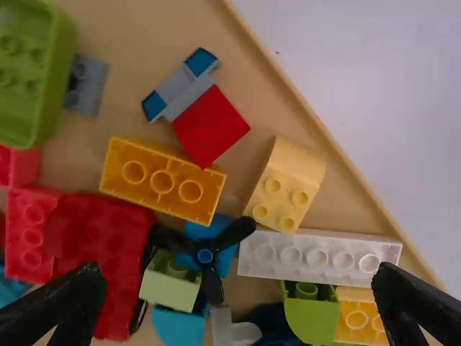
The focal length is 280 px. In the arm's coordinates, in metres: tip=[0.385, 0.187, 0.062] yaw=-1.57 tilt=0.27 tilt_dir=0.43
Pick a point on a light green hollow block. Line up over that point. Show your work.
Light green hollow block: at (27, 78)
Going straight down, the gripper lands at: (250, 212)
Error right in the image ≈ -0.117 m
Error up in the image ≈ 0.073 m
Image right, in the arm's axes = (cos(yaw), sin(yaw)) = (cos(-1.57), sin(-1.57)) = (0.001, -1.000)
Image up, in the arm's axes = (-sin(yaw), cos(yaw)) = (1.000, 0.001)
Move = error right · image right + error up · image up = -0.117 · (0.001, -1.000) + 0.073 · (1.000, 0.001) = (0.073, 0.117) m
Goal = tip + move = (0.385, 0.187) + (0.073, 0.117) = (0.458, 0.304) m
Distance to move = √(0.073² + 0.117²) = 0.138 m
Lined up before moving (within 0.02 m)? 0.138 ≥ 0.02, so no
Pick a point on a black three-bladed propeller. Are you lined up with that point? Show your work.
Black three-bladed propeller: at (206, 256)
Going straight down, the gripper lands at: (250, 212)
Error right in the image ≈ -0.026 m
Error up in the image ≈ -0.026 m
Image right, in the arm's axes = (cos(yaw), sin(yaw)) = (cos(-1.57), sin(-1.57)) = (0.001, -1.000)
Image up, in the arm's axes = (-sin(yaw), cos(yaw)) = (1.000, 0.001)
Move = error right · image right + error up · image up = -0.026 · (0.001, -1.000) + (-0.026) · (1.000, 0.001) = (-0.026, 0.026) m
Goal = tip + move = (0.385, 0.187) + (-0.026, 0.026) = (0.359, 0.213) m
Distance to move = √((-0.026)² + 0.026²) = 0.037 m
Lined up (within 0.02 m)? 0.037 ≥ 0.02, so no
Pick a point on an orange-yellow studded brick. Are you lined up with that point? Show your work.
Orange-yellow studded brick: at (161, 181)
Going straight down, the gripper lands at: (250, 212)
Error right in the image ≈ -0.049 m
Error up in the image ≈ 0.018 m
Image right, in the arm's axes = (cos(yaw), sin(yaw)) = (cos(-1.57), sin(-1.57)) = (0.001, -1.000)
Image up, in the arm's axes = (-sin(yaw), cos(yaw)) = (1.000, 0.001)
Move = error right · image right + error up · image up = -0.049 · (0.001, -1.000) + 0.018 · (1.000, 0.001) = (0.018, 0.049) m
Goal = tip + move = (0.385, 0.187) + (0.018, 0.049) = (0.403, 0.236) m
Distance to move = √(0.018² + 0.049²) = 0.052 m
Lined up (within 0.02 m)? 0.052 ≥ 0.02, so no
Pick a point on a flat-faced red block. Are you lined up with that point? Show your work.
Flat-faced red block: at (210, 126)
Going straight down, the gripper lands at: (250, 212)
Error right in the image ≈ -0.021 m
Error up in the image ≈ 0.048 m
Image right, in the arm's axes = (cos(yaw), sin(yaw)) = (cos(-1.57), sin(-1.57)) = (0.001, -1.000)
Image up, in the arm's axes = (-sin(yaw), cos(yaw)) = (1.000, 0.001)
Move = error right · image right + error up · image up = -0.021 · (0.001, -1.000) + 0.048 · (1.000, 0.001) = (0.048, 0.021) m
Goal = tip + move = (0.385, 0.187) + (0.048, 0.021) = (0.433, 0.208) m
Distance to move = √(0.048² + 0.021²) = 0.052 m
Lined up (within 0.02 m)? 0.052 ≥ 0.02, so no
